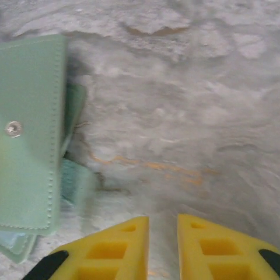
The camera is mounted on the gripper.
(1) Along the hand's own axes, what displacement gets it to the card holder at column 24, row 116?
1: 0.076 m to the left, 0.031 m down, 0.049 m forward
2: 0.076 m to the right, 0.031 m down, 0.049 m forward
3: 0.076 m to the right, 0.031 m up, 0.049 m forward
4: 0.076 m to the left, 0.031 m up, 0.049 m forward
Solution: 4: 0.076 m to the left, 0.031 m up, 0.049 m forward
